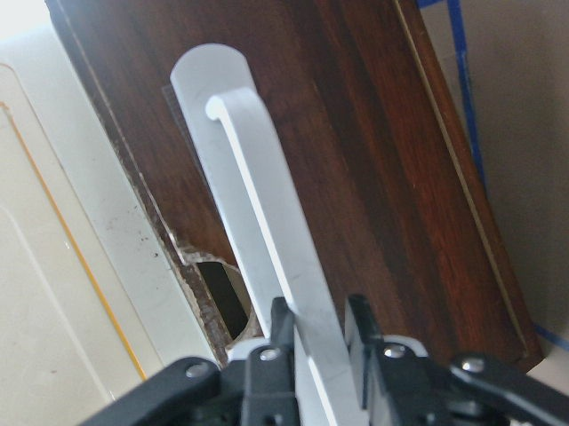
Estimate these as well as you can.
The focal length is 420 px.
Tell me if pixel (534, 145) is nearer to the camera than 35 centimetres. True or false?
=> true
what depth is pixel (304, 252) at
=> Along the camera's viewing axis, pixel (304, 252) is 13.9 centimetres out.
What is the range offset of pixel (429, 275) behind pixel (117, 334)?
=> Measured from the camera, pixel (429, 275) sits behind pixel (117, 334) by 4.1 centimetres.
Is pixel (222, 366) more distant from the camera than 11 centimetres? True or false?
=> true
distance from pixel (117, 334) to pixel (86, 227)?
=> Pixel (86, 227) lies at a distance from pixel (117, 334) of about 6.2 centimetres.
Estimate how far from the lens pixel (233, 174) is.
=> Looking through the camera, pixel (233, 174) is about 15.2 centimetres away.
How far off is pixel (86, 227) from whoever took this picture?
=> Pixel (86, 227) lies at roughly 22.7 centimetres from the camera.
